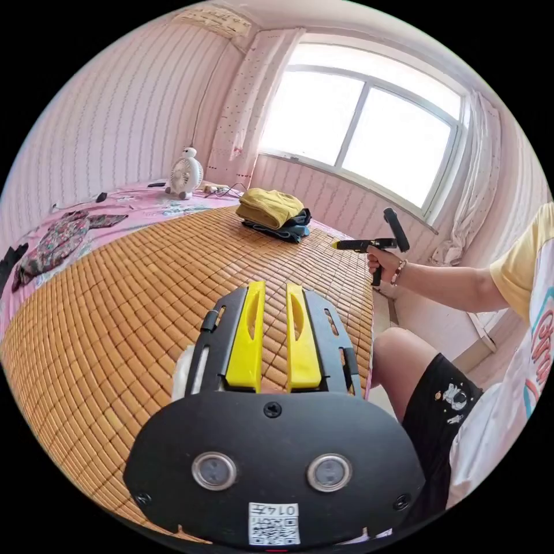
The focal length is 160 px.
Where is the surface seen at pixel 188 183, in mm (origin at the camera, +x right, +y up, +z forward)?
(-467, 511, 673)

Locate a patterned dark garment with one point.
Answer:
(57,239)

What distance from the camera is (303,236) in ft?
2.17

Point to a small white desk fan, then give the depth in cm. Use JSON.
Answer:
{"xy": [186, 173], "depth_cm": 65.3}

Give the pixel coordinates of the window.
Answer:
[369, 121]

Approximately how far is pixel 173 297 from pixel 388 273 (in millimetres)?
517

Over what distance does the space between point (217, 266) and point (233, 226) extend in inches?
10.04

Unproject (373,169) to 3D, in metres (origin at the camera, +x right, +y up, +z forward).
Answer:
(0.849, 1.012, 1.094)

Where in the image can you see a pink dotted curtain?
(254,98)

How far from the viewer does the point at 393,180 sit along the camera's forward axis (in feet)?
3.49

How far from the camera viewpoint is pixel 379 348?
0.32 metres

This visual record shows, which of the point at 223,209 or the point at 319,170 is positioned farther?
the point at 319,170

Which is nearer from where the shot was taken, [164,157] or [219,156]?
[164,157]

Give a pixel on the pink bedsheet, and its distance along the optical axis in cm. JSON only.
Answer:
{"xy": [144, 202], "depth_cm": 57.9}

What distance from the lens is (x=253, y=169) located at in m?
1.29

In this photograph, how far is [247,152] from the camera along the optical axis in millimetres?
1173

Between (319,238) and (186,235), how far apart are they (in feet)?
1.79

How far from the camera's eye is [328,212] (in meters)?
1.29

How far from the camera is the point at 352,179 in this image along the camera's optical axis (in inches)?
44.04

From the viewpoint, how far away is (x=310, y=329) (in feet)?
0.28

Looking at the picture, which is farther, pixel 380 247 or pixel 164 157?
pixel 164 157

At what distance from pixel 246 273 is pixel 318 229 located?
1.847 feet
